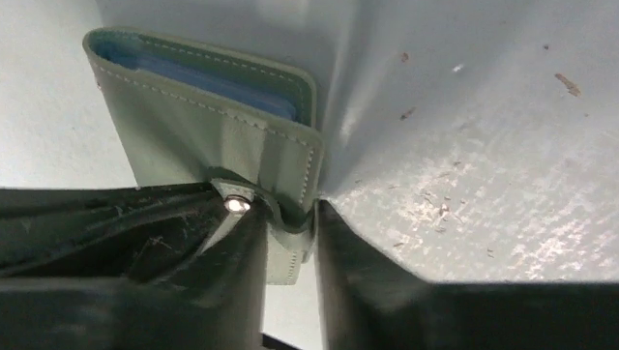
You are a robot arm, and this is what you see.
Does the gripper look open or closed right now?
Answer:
It's hard to tell from this view
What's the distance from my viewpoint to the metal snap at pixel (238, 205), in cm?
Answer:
13.7 cm
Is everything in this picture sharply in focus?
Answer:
No, the dark shapes along the bottom edge are badly blurred, while the middle of the picture is clearer.
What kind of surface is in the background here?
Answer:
A light, shiny surface with small brown specks
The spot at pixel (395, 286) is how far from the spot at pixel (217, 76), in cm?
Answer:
7.3 cm
